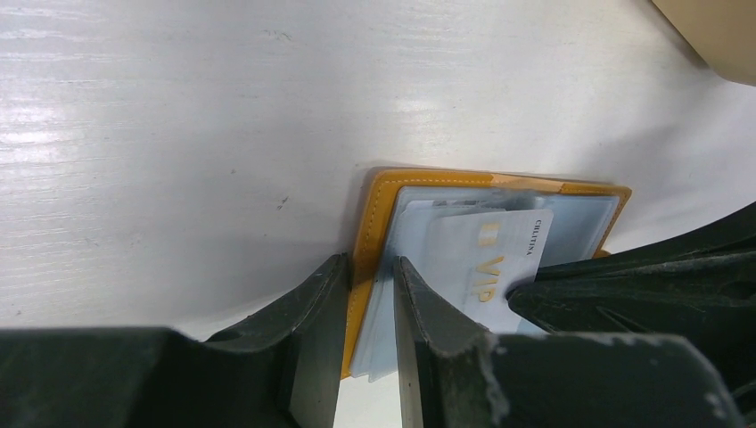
- Sliding a ruler held flat across the picture from its bottom edge upward, which of the pale VIP credit card seen at (484, 250) or the tan-orange wallet does the ruler reach first?
- the pale VIP credit card
- If the photo were flipped upside down, which of the pale VIP credit card seen at (484, 250) or the tan-orange wallet would end up nearer the top edge?
- the pale VIP credit card
